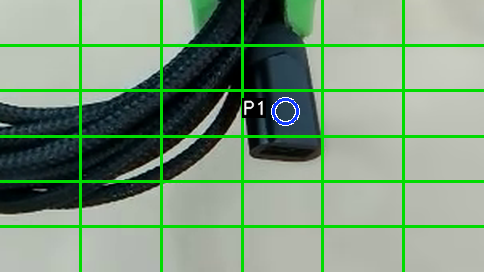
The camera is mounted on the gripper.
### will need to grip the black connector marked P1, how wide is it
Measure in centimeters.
1.5cm

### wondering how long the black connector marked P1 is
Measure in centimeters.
3.3cm

